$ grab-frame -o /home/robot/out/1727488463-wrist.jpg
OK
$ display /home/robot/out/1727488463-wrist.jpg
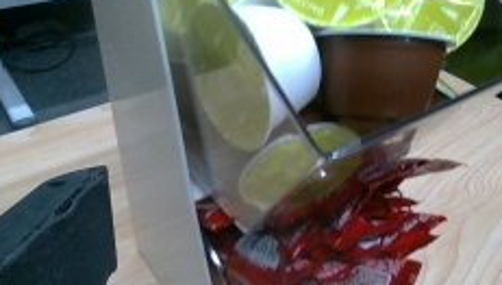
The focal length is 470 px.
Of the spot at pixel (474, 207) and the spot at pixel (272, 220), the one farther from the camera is the spot at pixel (474, 207).
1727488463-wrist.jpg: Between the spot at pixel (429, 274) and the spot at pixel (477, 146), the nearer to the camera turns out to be the spot at pixel (429, 274).
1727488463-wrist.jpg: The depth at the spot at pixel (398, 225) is 10.2 inches.
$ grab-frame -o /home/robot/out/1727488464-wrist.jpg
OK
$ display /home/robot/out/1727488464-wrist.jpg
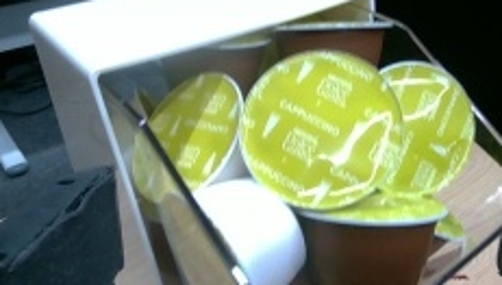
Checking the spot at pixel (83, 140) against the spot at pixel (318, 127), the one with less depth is the spot at pixel (318, 127).
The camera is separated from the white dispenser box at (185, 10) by 7.8 inches.
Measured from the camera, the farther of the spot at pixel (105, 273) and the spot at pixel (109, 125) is the spot at pixel (109, 125).
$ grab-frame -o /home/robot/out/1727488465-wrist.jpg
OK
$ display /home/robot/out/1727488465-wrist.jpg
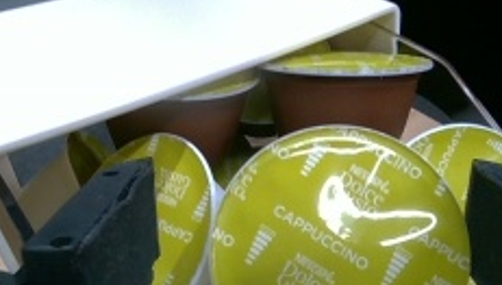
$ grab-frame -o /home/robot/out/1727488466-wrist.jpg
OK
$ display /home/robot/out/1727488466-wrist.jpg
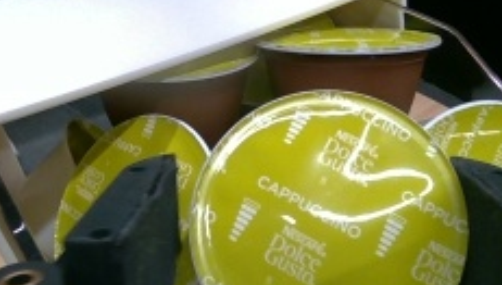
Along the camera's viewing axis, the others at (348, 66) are 4.8 inches out.
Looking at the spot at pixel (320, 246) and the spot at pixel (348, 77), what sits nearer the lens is the spot at pixel (320, 246).
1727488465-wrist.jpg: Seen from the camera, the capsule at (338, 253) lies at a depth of 3.7 inches.
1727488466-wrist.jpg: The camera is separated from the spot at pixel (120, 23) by 5.0 inches.
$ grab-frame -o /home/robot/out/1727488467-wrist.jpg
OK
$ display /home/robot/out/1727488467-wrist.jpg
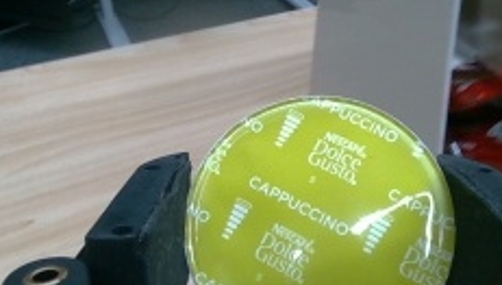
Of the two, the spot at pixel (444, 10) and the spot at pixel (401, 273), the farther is the spot at pixel (444, 10).
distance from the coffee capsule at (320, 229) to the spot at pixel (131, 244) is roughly 1.3 inches
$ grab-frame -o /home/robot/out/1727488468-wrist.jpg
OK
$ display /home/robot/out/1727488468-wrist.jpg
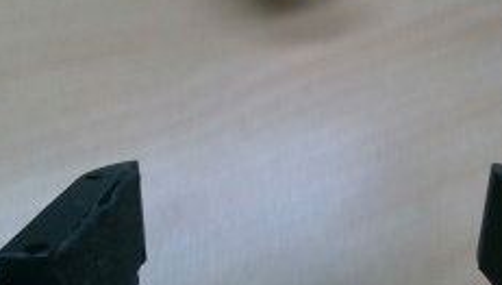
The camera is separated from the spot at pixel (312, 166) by 5.9 inches.
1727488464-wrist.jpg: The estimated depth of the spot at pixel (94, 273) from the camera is 3.3 inches.
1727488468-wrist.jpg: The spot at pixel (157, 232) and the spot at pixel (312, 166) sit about 2.1 inches from each other.
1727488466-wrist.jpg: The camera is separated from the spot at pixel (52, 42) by 4.6 inches.
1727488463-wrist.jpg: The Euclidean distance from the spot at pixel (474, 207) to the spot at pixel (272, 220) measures 11.2 inches.
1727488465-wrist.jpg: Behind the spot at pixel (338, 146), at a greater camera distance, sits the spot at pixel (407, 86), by 1.2 inches.
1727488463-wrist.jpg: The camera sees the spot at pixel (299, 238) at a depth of 8.7 inches.
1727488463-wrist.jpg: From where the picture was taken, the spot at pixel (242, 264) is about 8.6 inches away.
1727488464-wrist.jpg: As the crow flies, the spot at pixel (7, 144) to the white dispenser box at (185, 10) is 60.4 inches.
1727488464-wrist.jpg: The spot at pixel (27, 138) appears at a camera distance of 64.5 inches.
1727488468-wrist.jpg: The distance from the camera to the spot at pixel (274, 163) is 5.9 inches.
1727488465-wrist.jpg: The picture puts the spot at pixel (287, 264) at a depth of 3.7 inches.
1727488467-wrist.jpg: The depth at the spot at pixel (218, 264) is 3.4 inches.
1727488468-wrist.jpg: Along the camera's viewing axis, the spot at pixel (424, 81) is 7.0 inches out.
